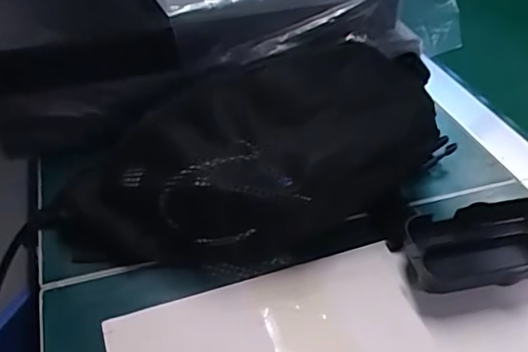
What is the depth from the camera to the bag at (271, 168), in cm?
37.2
